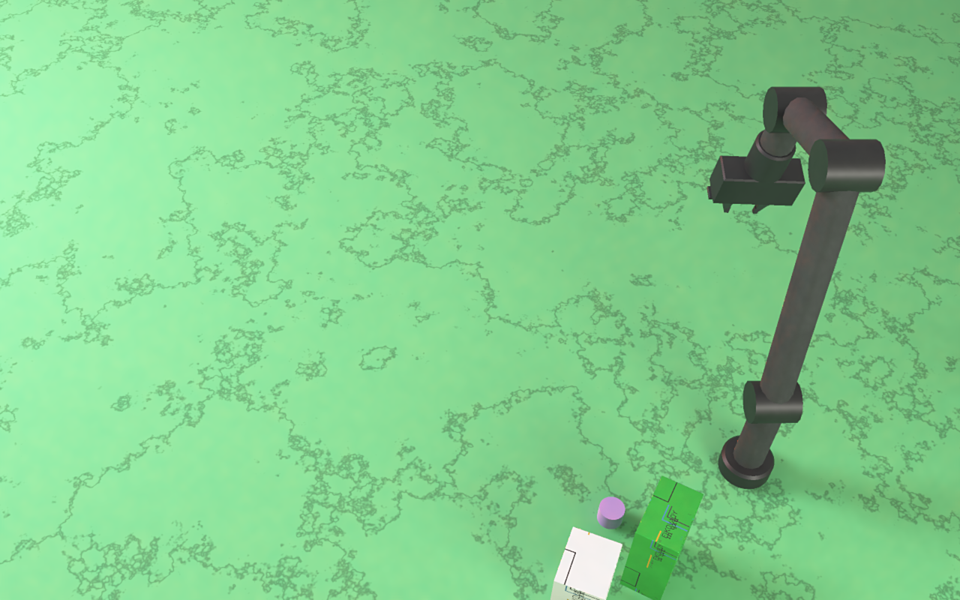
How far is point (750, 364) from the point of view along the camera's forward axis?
162.9 centimetres

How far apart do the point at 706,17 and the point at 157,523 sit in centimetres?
163.7

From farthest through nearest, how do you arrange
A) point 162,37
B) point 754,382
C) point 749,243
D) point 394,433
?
point 162,37 → point 749,243 → point 394,433 → point 754,382

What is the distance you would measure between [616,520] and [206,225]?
0.918 meters

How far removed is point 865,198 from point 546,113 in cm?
64.8

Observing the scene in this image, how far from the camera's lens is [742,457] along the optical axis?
1449mm

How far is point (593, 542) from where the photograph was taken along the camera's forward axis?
1281 mm

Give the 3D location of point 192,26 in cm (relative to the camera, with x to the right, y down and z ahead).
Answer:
(-64.3, -61.1, 220.7)

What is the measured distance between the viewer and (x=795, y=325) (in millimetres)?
1246

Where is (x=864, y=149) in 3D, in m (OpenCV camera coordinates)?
(0.424, -0.166, 1.089)

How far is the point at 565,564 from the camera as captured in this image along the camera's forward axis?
1.260 metres

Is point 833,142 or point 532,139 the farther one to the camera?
point 532,139

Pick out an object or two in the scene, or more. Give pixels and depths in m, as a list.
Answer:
- box [660, 538]: 1.253 m

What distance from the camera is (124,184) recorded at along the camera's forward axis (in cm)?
186.8

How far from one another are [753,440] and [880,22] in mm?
1337

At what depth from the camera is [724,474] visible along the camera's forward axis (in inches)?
58.24

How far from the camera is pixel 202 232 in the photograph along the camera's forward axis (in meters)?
1.792

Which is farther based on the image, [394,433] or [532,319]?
[532,319]
